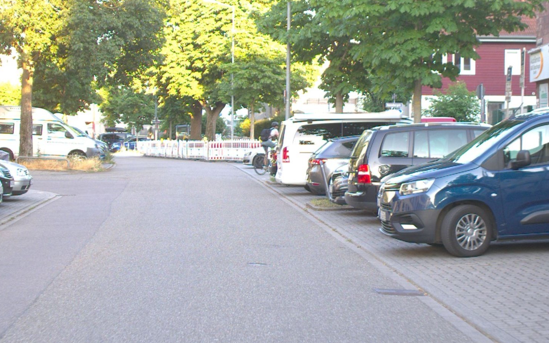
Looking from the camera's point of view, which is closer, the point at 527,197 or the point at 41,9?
the point at 527,197

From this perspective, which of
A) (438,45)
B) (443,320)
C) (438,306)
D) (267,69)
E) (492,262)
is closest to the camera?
(443,320)

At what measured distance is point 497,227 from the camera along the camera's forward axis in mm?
15903

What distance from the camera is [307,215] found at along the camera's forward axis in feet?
82.4

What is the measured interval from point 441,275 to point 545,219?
1895 mm

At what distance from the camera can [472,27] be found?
2592cm

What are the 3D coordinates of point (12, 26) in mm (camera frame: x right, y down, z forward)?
(-9512, -5221, 47131)

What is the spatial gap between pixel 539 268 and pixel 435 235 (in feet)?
4.75

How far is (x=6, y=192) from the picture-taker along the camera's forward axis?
2376 centimetres

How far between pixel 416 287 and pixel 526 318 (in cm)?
265

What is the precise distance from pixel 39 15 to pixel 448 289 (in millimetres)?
39301

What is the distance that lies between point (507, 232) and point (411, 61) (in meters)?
10.1

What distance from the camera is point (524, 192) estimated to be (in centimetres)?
1586

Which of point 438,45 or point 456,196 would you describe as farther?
point 438,45

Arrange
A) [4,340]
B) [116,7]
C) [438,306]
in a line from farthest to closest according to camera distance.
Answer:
1. [116,7]
2. [438,306]
3. [4,340]

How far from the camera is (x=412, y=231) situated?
15684 mm

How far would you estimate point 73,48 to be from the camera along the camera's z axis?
50275 millimetres

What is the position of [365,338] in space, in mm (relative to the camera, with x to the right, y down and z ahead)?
(710, 1292, 10197)

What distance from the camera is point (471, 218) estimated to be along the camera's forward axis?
51.9 feet

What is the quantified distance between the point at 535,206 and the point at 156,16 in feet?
114

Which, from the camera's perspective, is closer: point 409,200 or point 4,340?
point 4,340

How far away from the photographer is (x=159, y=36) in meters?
51.0

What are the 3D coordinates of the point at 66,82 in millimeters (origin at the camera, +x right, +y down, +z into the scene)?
(-10162, -4318, 63689)
